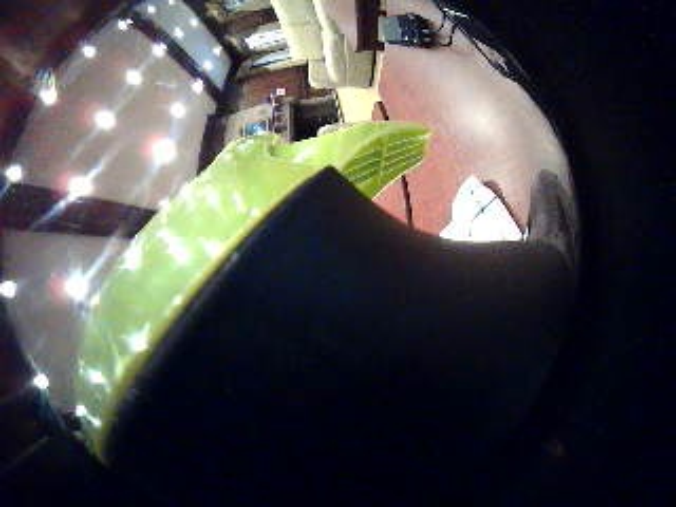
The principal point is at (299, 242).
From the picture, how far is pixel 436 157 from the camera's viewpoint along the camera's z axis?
211mm

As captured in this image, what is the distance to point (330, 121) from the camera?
3495 millimetres

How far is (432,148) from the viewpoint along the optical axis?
21.6 centimetres
